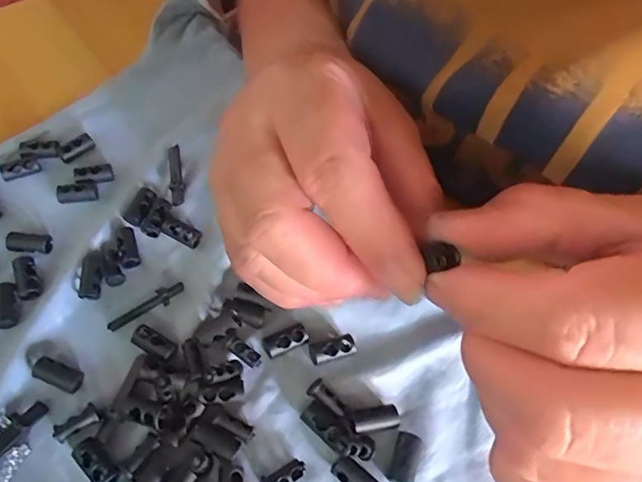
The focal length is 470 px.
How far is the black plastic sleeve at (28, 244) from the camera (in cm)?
21.2
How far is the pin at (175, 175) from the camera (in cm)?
23.6
